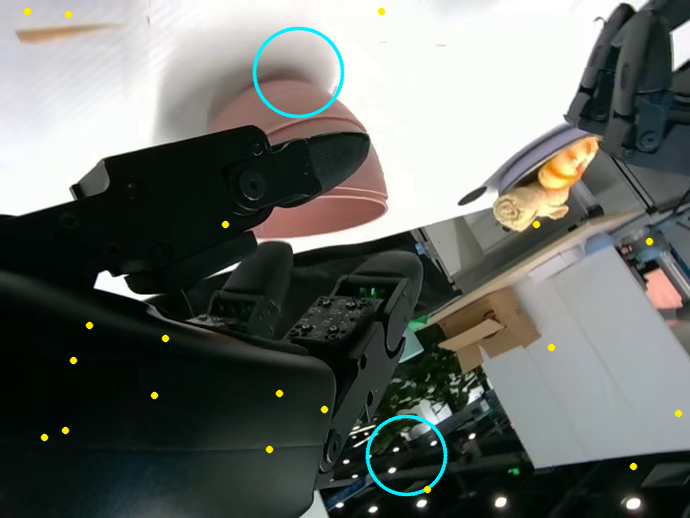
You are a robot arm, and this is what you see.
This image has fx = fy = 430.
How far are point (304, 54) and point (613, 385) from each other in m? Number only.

2.29

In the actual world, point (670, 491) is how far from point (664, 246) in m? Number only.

2.55

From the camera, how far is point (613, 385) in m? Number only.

2.01

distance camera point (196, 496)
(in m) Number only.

0.07

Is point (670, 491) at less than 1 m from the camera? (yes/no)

No

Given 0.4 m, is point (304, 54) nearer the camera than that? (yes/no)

Yes

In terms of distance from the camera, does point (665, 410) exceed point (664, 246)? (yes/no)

No

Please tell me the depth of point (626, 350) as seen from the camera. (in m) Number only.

1.96

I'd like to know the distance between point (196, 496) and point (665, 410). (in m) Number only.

2.39

